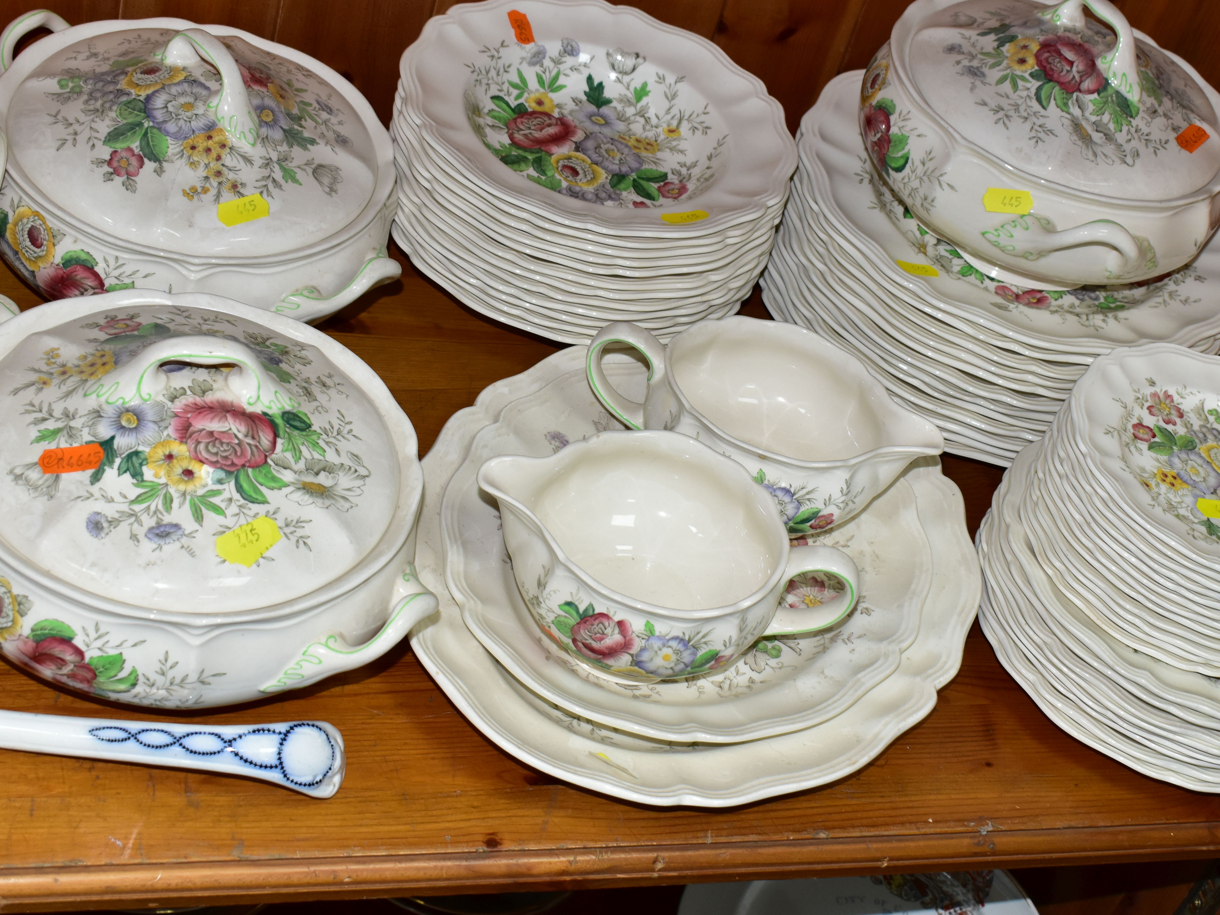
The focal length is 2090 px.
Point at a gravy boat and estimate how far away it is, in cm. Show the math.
Location: (656, 557)
Edge pixels: (478, 484), (849, 611)
Span in pixels = √((849 - 478)² + (611 - 484)²) = 392 px
Actual span ≈ 20.2 cm
Depth = focal length · actual span / span in pixels = 2090 · 20.2 / 392 = 107.7 cm
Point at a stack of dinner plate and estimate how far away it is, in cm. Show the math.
Location: (958, 306)
Edge pixels: (777, 239), (1216, 352)
Span in pixels = √((1216 - 777)² + (352 - 239)²) = 453 px
Actual span ≈ 27.0 cm
Depth = focal length · actual span / span in pixels = 2090 · 27.0 / 453 = 124.6 cm
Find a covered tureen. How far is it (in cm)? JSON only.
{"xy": [189, 168], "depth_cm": 104.6}
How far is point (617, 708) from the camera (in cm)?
102.2
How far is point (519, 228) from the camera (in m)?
1.17
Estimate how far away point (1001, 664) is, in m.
1.17
